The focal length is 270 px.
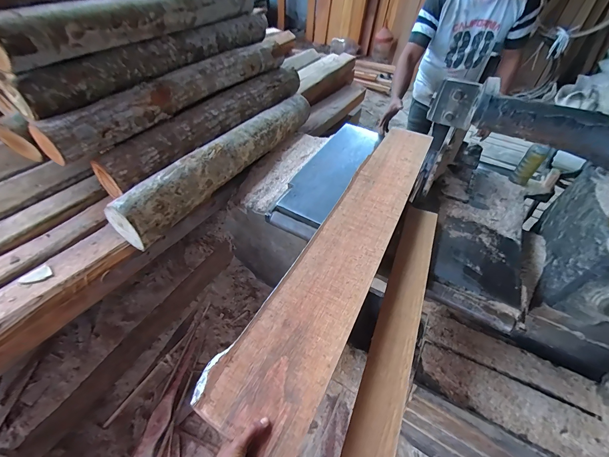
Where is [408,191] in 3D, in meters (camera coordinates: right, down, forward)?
(0.326, -0.117, 0.853)

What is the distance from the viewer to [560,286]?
0.738 meters

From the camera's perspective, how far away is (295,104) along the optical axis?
1427mm

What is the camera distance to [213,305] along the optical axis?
4.561 feet

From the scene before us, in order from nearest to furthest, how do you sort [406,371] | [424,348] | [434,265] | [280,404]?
[280,404], [406,371], [434,265], [424,348]

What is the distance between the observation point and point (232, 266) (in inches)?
57.65

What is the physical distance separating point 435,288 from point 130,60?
3.946 feet

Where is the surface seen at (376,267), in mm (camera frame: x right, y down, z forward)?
(174, 94, 664)

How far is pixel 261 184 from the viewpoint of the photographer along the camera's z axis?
1157 millimetres

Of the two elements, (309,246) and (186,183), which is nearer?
(309,246)

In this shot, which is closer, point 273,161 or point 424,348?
point 424,348

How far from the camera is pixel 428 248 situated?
79.0 centimetres

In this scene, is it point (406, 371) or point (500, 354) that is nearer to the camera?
point (406, 371)

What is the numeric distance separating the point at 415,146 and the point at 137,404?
1526 mm

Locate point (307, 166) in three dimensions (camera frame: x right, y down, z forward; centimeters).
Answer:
(1.0, -24.4, 107.3)

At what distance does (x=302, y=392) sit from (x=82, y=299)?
2.514 ft

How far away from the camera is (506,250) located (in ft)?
2.707

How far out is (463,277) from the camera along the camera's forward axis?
2.507ft

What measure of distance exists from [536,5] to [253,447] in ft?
5.761

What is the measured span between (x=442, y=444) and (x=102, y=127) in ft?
5.270

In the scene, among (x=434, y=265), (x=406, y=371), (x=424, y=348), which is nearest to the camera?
(x=406, y=371)

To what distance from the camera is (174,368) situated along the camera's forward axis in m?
1.234

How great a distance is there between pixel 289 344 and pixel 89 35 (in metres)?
1.002
